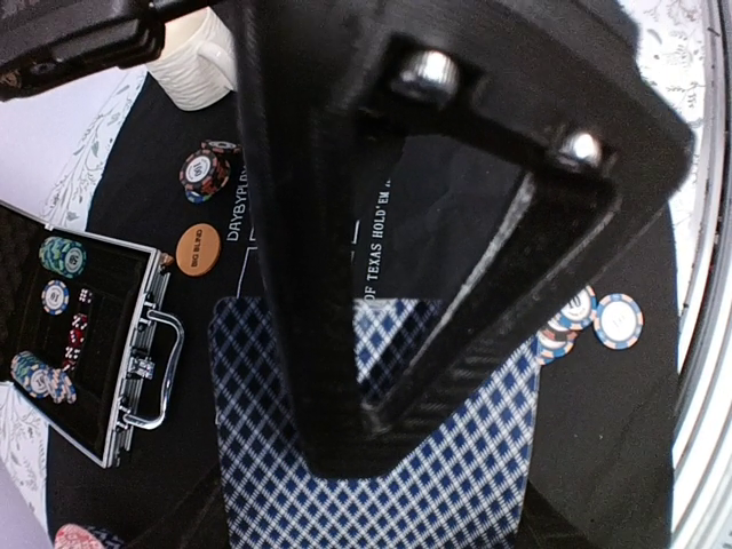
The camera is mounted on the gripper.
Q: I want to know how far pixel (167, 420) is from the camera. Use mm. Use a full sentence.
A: Looking through the camera, pixel (167, 420) is about 292 millimeters away.
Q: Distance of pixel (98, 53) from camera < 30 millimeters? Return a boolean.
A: false
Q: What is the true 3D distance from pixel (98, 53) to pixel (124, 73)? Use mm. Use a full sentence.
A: Pixel (124, 73) lies at a distance from pixel (98, 53) of about 534 millimeters.
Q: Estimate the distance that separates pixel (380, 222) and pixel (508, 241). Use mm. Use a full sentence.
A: The direct distance between pixel (380, 222) and pixel (508, 241) works out to 243 millimeters.
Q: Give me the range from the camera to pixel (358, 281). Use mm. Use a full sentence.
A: From where the picture was taken, pixel (358, 281) is about 287 millimeters away.
